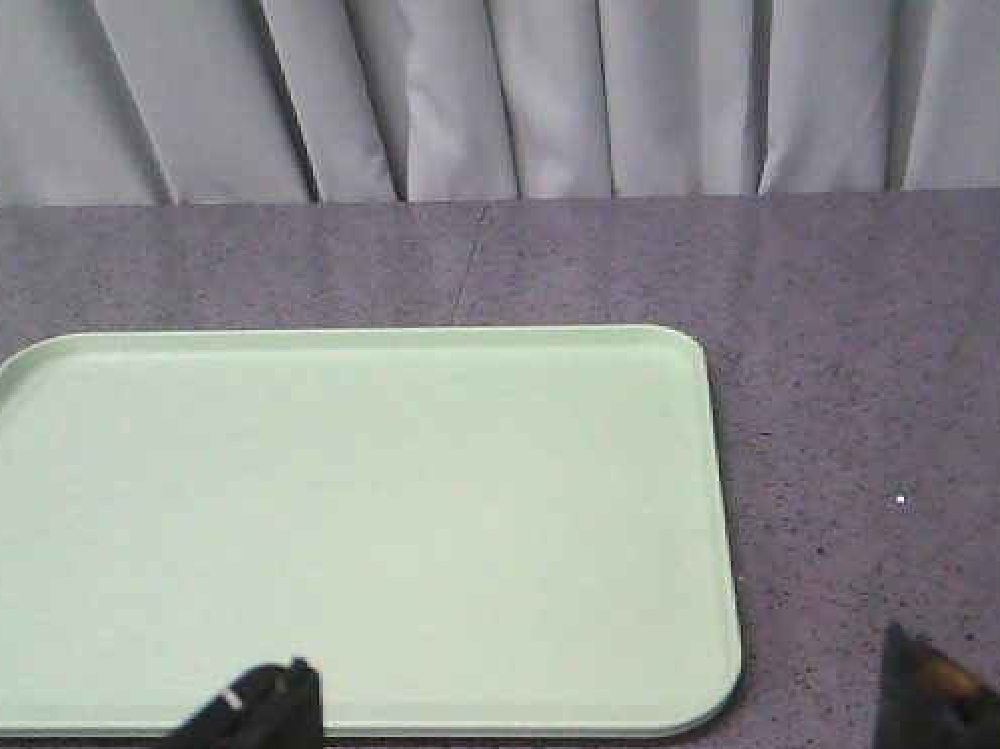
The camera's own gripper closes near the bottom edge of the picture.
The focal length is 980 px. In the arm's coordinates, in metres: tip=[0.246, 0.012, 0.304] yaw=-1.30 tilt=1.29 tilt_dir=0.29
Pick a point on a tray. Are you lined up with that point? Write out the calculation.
Tray: pixel (341, 521)
Where the gripper would land, going straight down: below the image
Offset right in the image ≈ -0.123 m
Offset up in the image ≈ 0.259 m
Image right, in the arm's axes = (cos(yaw), sin(yaw)) = (cos(-1.30), sin(-1.30)) = (0.267, -0.964)
Image up, in the arm's axes = (-sin(yaw), cos(yaw)) = (0.964, 0.267)
Move = offset right × image right + offset up × image up = -0.123 × (0.267, -0.964) + 0.259 × (0.964, 0.267) = (0.217, 0.188) m
New position = tip + move = (0.246, 0.012) + (0.217, 0.188) = (0.463, 0.200) m
Distance to move = √(0.217² + 0.188²) = 0.287 m
Lined up (within 0.02 m)? 0.287 ≥ 0.02, so no
